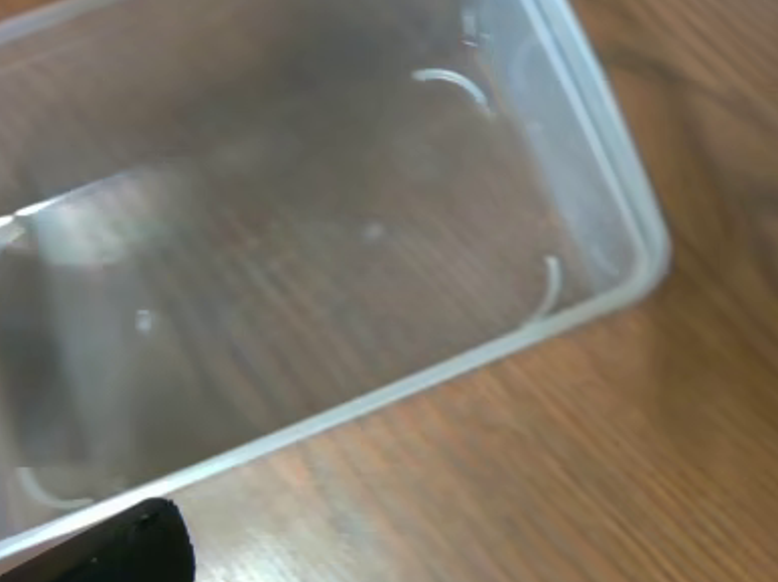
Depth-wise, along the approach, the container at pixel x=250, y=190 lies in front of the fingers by 25 cm.
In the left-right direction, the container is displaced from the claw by 12 cm left.
